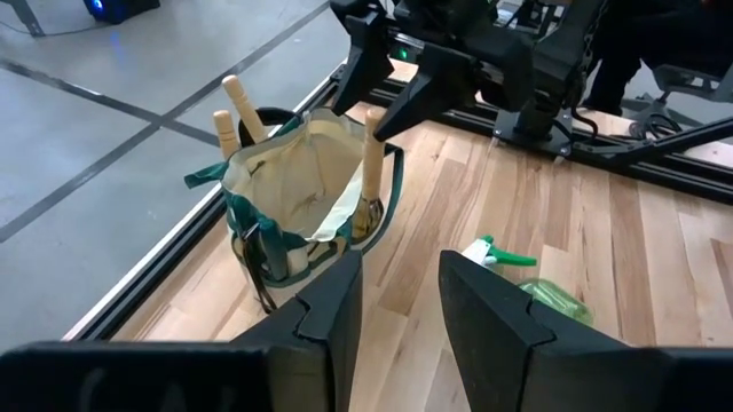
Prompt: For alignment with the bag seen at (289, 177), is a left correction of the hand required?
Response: Yep.

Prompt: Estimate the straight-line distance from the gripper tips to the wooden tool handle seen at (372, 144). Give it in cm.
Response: Approx. 20.2 centimetres.

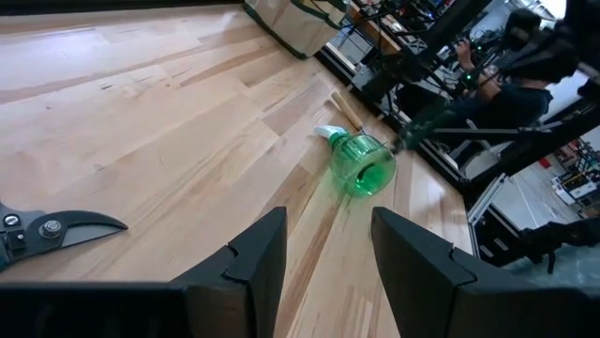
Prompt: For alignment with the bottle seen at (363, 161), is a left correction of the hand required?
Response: Nope.

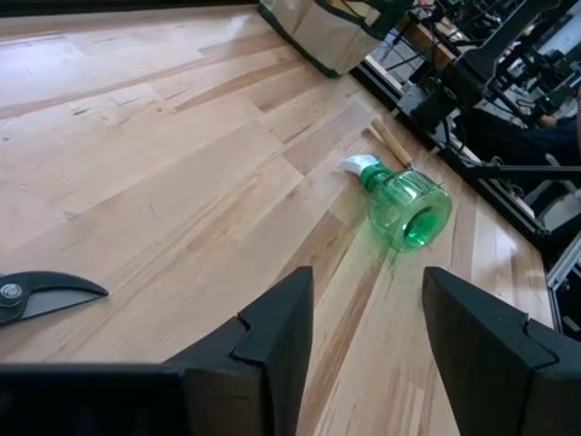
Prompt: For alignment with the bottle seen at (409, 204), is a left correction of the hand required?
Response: Nope.

